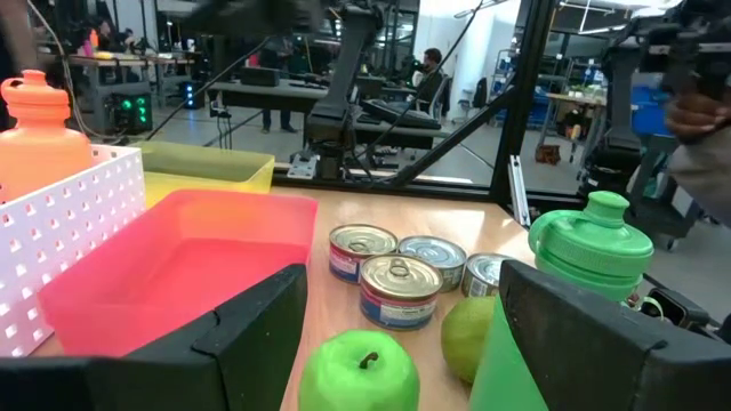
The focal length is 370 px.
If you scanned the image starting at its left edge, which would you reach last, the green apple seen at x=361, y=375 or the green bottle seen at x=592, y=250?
the green bottle
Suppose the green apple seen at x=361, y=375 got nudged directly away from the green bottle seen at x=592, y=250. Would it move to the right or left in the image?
left
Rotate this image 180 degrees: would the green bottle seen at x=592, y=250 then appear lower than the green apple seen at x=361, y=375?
yes
